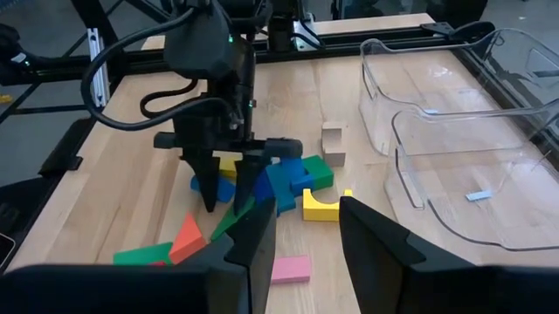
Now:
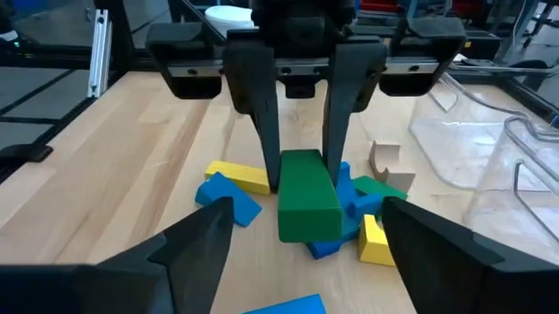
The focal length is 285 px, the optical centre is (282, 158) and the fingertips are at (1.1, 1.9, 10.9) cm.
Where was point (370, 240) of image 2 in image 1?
[305, 206]
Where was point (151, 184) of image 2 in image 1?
[158, 177]
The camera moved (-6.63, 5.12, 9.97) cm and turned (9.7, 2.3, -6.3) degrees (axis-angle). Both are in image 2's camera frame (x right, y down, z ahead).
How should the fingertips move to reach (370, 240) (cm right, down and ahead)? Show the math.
Match in image 1: (305, 206)
Lens distortion: small
With the camera's turn undone = (305, 206) rotated by (-9.7, -2.3, 6.3) degrees = (286, 259)
Disparity in x = 286 − 370 = -84 px
Pixels from centre = 286 − 282 = 4 px
Depth = (focal length × move right − pixels from centre × move ahead) / disparity = (285 × (-6.63) − 4 × 9.97) / (-84) = (-1889.55 − 39.88) / (-84) = -1929.43 / (-84) = 23.0 cm
Right of the camera = (x − centre x) × depth / focal length = (370 − 282) × 23.0 / 285 = 7.1 cm
Down from the camera = (y − centre y) × depth / focal length = (240 − 158) × 23.0 / 285 = 6.6 cm
From the fingertips = (right, down, depth) − fingertips = (7.1, 6.6, 23.0) − (1.1, 1.9, 10.9) = (6.0, 4.7, 12.1) cm
Between the fingers? no
